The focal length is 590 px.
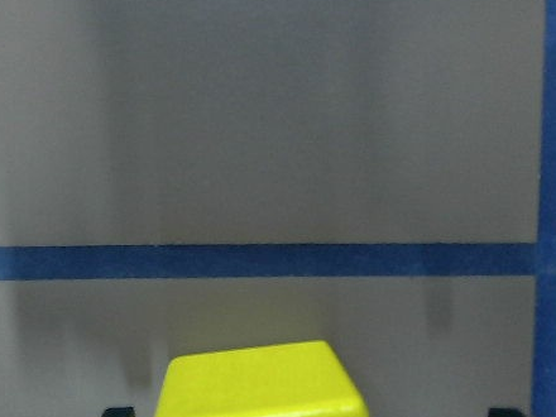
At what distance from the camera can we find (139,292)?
0.566 feet

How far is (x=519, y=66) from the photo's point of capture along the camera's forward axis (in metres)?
0.180

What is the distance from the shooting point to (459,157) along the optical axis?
0.588 feet

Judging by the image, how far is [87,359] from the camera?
172mm

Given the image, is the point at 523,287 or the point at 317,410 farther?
the point at 523,287

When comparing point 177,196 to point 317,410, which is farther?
point 177,196

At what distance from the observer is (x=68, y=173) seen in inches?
6.65

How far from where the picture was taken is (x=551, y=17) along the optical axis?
18.0cm

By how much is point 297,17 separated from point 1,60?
0.086 meters

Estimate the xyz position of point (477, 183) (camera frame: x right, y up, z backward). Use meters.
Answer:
(0.060, 0.007, -0.180)

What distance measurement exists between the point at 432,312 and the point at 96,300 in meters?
0.102

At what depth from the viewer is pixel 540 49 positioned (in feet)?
0.590

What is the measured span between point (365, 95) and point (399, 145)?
0.018 metres

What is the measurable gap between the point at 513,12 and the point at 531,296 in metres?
0.086

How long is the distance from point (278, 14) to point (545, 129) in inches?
3.42

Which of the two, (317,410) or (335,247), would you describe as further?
(335,247)

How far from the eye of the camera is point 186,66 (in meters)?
0.171

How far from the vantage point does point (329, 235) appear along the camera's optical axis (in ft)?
0.580

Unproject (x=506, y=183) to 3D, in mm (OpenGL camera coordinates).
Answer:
(69, 7, -181)

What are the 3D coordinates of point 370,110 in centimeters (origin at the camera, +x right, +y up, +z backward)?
(2.7, 2.9, -17.6)
